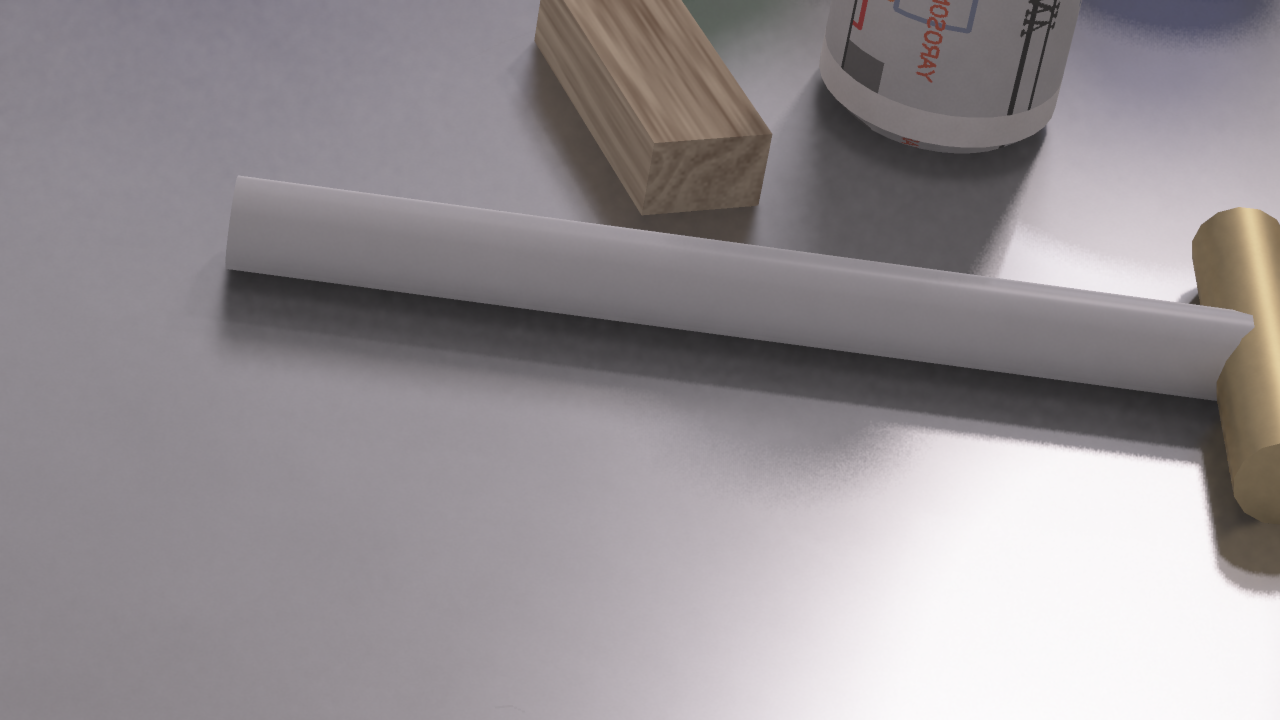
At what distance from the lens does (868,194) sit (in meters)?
1.062

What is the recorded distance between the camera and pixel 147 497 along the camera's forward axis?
2.962 feet

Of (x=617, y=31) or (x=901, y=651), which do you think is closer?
(x=901, y=651)

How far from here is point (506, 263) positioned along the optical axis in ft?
3.192

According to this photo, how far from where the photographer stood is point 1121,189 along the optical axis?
3.558ft

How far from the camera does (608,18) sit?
3.521ft

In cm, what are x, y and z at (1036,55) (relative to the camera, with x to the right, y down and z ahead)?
(11.4, -8.8, 106.9)

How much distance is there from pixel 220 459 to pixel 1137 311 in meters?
0.249

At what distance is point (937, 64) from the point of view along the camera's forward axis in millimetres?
1063

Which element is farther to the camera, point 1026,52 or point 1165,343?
point 1026,52

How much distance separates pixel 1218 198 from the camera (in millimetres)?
1088

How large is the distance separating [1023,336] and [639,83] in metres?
0.140

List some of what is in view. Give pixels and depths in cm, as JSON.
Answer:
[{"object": "block", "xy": [657, 102], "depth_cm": 104.0}]

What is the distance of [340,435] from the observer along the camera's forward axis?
0.934 m

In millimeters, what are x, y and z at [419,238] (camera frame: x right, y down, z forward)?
(-58, -32, 971)

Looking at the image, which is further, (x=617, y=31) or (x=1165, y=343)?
(x=617, y=31)

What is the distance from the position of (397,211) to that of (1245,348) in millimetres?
228

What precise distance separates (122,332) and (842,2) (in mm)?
249
